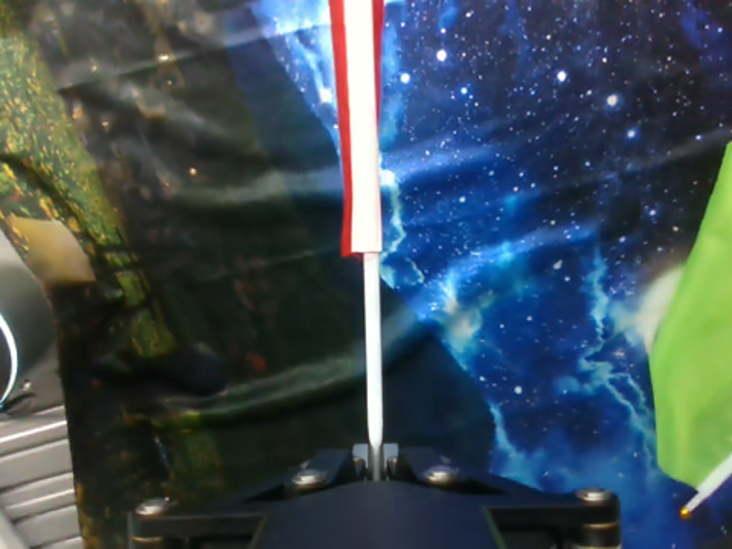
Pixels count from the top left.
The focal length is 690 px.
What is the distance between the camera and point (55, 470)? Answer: Roughly 75.3 cm.
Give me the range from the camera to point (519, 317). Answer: Roughly 69.8 cm.
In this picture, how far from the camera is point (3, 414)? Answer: Roughly 73.1 cm.
